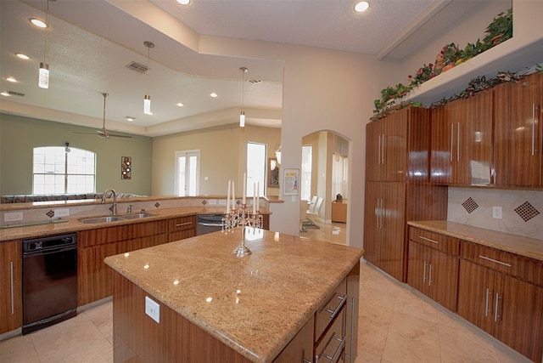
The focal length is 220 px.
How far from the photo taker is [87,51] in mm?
3422

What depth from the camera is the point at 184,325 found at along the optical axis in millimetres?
910

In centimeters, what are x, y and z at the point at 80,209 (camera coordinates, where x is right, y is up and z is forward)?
(-234, -34, 270)

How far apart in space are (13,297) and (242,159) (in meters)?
5.26

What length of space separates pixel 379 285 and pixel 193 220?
278 centimetres

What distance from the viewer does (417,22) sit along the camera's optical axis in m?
2.85

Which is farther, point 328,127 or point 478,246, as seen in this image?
point 328,127

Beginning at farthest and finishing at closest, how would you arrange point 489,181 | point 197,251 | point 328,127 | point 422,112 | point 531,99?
1. point 328,127
2. point 422,112
3. point 489,181
4. point 531,99
5. point 197,251

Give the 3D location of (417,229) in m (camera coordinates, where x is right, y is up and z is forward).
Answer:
(1.79, -0.59, 2.71)

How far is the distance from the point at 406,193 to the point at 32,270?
3998 millimetres

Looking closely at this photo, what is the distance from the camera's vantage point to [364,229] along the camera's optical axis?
12.1ft

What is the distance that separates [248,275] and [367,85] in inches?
147

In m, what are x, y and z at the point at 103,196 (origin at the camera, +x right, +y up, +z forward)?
(-2.12, -0.19, 2.79)

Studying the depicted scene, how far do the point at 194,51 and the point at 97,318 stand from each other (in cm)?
339

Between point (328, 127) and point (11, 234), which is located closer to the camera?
point (11, 234)

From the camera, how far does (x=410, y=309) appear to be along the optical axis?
242 cm

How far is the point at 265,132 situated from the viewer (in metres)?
7.22

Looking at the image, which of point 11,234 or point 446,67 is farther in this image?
point 446,67

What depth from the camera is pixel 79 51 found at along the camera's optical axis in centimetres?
343

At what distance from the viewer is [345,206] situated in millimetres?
7312

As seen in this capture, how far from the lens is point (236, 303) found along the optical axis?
90 cm

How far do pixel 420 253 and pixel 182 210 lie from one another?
332 cm

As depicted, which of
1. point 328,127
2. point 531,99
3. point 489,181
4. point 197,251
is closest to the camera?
point 197,251
